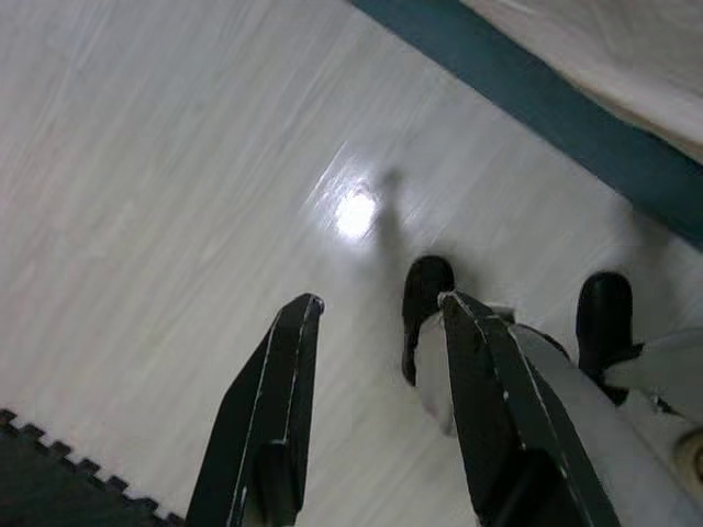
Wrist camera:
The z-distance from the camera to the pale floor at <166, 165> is 667 millimetres.
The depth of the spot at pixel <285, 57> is 638 millimetres.
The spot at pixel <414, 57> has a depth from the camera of 625 millimetres.
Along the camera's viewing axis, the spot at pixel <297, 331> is 88 millimetres out.
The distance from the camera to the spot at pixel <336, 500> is 693 millimetres.
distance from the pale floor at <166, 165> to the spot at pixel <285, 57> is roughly 234 millimetres
